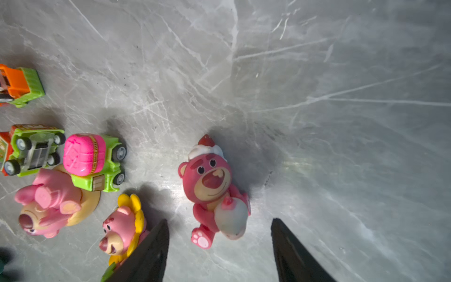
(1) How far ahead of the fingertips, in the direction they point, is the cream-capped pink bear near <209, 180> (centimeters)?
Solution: 1.9
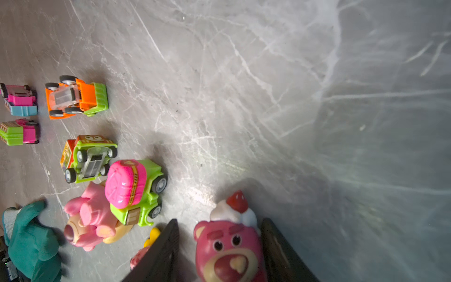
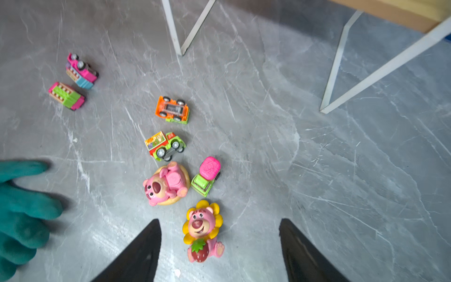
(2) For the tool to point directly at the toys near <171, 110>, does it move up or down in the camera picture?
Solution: up
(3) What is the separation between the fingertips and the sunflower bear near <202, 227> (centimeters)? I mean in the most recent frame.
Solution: 12.4
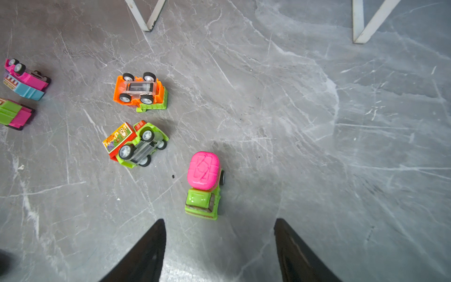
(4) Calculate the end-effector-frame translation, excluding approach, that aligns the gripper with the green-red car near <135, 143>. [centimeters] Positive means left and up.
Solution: [7.7, 1.4]
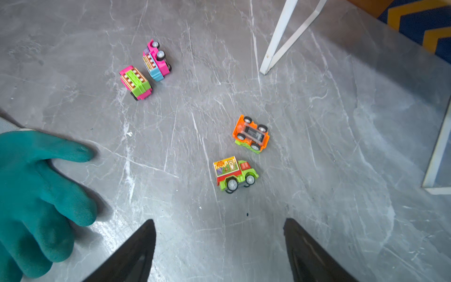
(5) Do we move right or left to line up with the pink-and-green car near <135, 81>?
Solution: left
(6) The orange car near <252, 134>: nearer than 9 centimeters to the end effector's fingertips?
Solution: Nope
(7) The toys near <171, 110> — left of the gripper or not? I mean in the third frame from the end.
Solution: Yep
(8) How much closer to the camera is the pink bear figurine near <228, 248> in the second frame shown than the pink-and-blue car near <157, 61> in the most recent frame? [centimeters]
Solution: 15.5
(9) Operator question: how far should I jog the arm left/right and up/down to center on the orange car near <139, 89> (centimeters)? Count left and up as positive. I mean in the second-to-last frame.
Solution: [8.4, 5.3]
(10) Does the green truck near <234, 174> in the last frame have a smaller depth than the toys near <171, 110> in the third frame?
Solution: Yep
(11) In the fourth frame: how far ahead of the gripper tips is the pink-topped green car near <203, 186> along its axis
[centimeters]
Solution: 3.4
